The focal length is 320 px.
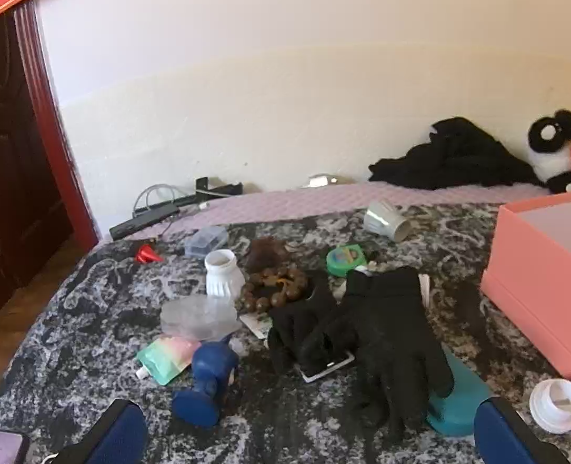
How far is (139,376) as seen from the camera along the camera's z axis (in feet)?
1.332

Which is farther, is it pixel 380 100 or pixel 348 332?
pixel 380 100

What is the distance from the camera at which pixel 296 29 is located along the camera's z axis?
2.497 feet

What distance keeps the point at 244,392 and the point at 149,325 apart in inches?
8.53

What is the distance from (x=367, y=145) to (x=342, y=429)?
73.5cm

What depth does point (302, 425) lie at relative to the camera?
325 millimetres

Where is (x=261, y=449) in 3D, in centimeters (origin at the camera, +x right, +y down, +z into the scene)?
(-2.8, 22.3, 30.4)

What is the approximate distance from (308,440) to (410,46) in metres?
0.870

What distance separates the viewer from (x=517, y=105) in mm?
760

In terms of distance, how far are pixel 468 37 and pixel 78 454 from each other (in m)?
1.007

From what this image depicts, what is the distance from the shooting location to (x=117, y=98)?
88.0 cm

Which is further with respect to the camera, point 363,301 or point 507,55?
point 507,55

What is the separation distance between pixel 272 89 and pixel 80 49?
0.625 meters

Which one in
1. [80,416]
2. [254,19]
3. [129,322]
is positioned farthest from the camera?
[254,19]

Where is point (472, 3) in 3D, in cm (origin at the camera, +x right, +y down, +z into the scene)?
(46.4, -61.8, 65.4)

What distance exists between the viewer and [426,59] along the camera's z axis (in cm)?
75.3

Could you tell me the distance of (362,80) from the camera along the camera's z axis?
804mm

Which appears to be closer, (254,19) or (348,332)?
(348,332)

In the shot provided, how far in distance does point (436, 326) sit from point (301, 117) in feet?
2.112

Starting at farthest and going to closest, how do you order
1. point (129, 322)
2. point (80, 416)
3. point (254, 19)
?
point (254, 19) → point (129, 322) → point (80, 416)

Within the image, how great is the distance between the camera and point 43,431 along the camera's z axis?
32.4cm

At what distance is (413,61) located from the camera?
2.496 ft

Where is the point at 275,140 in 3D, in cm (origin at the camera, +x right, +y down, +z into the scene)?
(-2.8, -24.8, 90.2)
